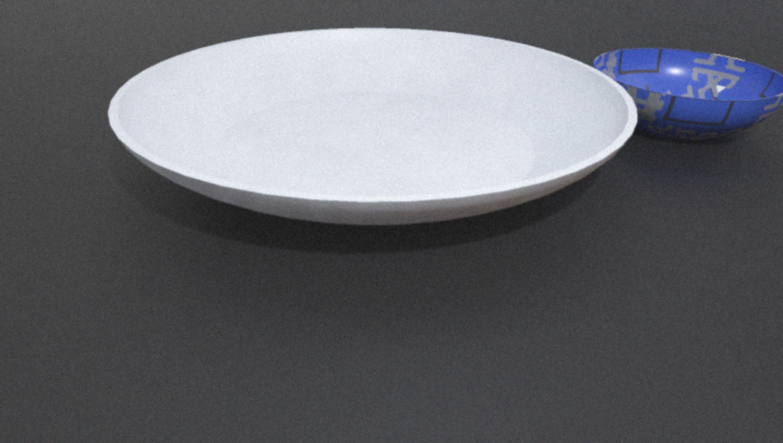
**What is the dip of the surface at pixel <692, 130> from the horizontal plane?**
~43 deg

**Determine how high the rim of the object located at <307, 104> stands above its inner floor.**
~3.1 centimeters

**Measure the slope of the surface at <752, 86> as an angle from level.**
~65 deg

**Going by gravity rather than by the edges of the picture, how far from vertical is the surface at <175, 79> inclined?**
~42 deg

